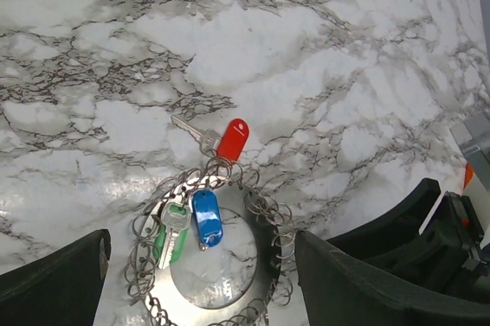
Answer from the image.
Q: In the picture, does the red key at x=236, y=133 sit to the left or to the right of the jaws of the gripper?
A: Right.
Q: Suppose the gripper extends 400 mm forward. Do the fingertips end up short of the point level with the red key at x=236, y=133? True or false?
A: False.
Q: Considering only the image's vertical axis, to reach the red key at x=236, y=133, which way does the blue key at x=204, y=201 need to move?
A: Up.
